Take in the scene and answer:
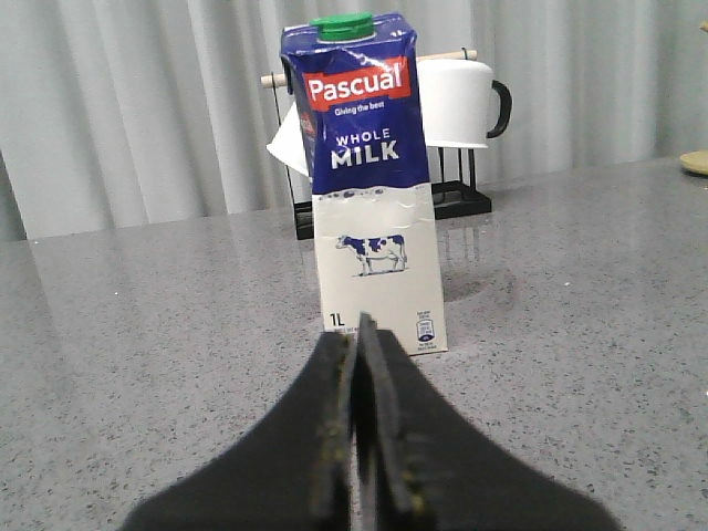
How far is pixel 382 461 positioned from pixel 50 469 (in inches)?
11.01

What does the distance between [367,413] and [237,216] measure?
0.686 metres

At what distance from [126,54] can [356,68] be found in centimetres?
54.1

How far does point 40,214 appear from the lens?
771 mm

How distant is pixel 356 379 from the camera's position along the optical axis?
0.105 meters

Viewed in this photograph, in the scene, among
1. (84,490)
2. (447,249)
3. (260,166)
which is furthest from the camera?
(260,166)

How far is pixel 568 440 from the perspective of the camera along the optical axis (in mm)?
255

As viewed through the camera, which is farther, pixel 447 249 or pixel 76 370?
pixel 447 249

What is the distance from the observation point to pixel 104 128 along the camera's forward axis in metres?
0.748

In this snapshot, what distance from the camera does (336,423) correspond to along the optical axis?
0.256 feet

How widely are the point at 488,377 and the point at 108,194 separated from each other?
648 mm

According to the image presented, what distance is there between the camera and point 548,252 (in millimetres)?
488

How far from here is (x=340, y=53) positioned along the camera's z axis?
28.4 cm

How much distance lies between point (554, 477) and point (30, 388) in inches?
12.80

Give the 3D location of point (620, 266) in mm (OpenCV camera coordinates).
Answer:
(212, 18, 439)

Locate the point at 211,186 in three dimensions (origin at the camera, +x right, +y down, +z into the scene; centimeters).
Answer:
(-20.6, -8.2, 78.7)

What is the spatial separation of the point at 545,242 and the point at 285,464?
485 mm

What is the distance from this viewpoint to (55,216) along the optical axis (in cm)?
77.4

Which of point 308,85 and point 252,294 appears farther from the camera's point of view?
point 252,294

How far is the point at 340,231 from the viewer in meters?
0.308

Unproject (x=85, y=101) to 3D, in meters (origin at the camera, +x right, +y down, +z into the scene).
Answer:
(-0.360, -0.190, 0.736)

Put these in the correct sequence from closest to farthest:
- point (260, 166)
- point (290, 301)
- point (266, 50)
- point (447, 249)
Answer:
point (290, 301), point (447, 249), point (266, 50), point (260, 166)

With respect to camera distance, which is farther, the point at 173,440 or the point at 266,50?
the point at 266,50
